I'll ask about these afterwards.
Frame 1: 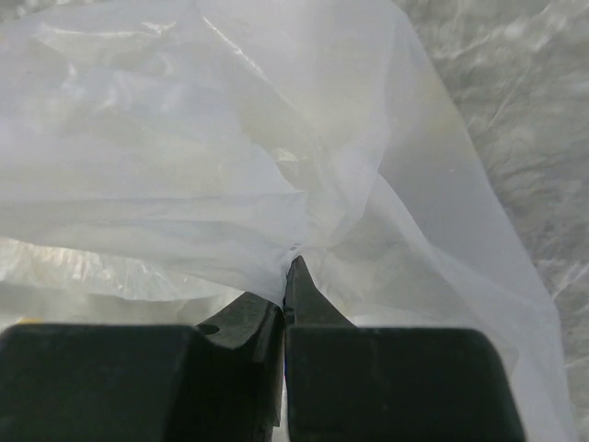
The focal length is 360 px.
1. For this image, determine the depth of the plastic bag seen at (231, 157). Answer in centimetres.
18.1 centimetres
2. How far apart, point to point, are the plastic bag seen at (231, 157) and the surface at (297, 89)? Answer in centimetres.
4.6 centimetres
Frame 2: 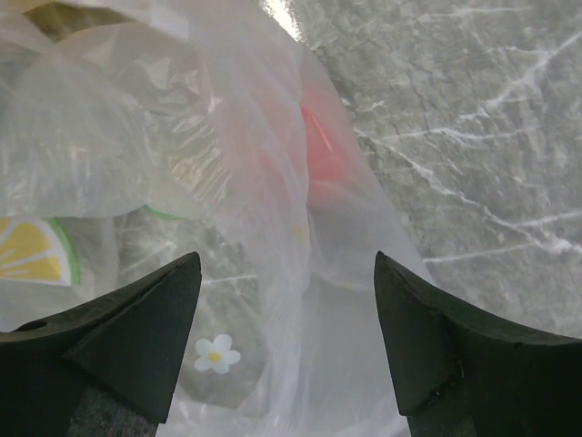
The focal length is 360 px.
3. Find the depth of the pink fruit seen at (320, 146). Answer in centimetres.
26.1 centimetres
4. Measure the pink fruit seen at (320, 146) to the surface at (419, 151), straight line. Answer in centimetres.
7.6 centimetres
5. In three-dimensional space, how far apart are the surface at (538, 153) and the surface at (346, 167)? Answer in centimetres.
15.1 centimetres
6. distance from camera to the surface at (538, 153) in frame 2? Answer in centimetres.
27.4 centimetres
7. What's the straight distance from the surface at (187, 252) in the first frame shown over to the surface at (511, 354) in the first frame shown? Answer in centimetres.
17.6 centimetres
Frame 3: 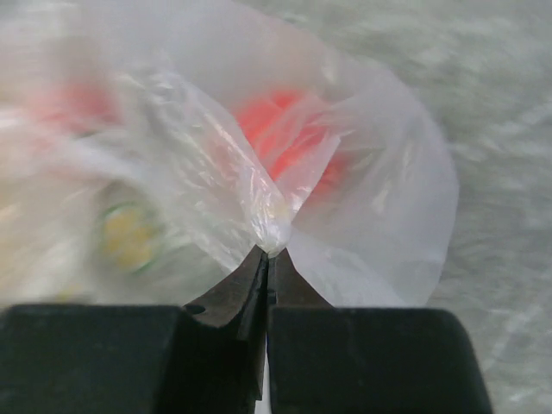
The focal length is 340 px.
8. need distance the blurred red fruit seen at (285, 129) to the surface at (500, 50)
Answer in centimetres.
15.6 centimetres
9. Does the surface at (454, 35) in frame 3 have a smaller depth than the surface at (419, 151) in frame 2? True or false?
True
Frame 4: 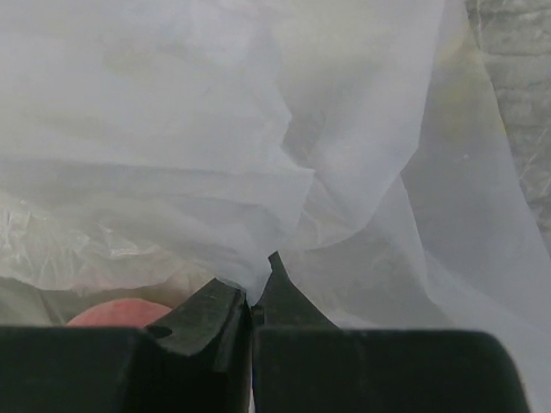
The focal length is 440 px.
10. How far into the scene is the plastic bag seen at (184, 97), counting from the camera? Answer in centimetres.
17.5 centimetres
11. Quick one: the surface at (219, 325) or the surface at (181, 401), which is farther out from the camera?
The surface at (219, 325)
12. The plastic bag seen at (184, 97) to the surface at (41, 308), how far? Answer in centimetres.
14.3 centimetres
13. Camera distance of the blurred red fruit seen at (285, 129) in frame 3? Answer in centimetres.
24.3 centimetres
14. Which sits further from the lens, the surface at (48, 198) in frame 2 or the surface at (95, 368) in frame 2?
The surface at (48, 198) in frame 2
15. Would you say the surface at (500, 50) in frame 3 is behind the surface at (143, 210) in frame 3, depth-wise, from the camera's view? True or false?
False
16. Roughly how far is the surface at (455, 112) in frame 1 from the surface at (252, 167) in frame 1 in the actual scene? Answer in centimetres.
11.0 centimetres
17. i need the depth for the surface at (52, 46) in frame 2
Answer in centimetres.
23.0 centimetres
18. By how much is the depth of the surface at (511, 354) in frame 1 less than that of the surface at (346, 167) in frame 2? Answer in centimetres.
8.3 centimetres
